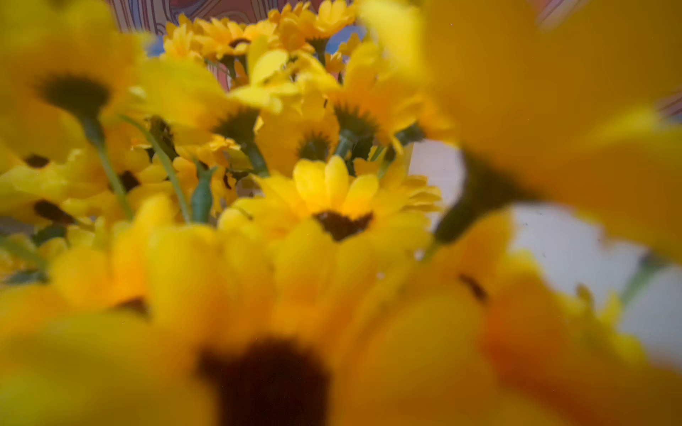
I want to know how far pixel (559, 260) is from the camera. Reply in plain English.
Seen from the camera, pixel (559, 260) lies at a depth of 19.9 cm.
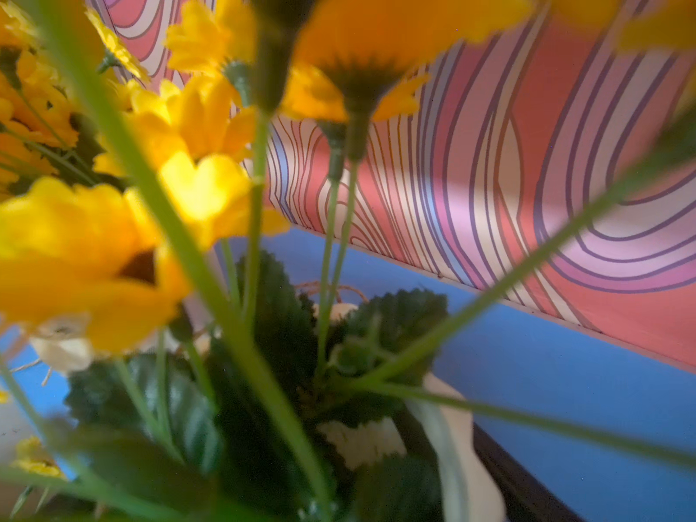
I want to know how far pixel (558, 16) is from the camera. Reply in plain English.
Seen from the camera, pixel (558, 16) lies at a depth of 26.6 cm.
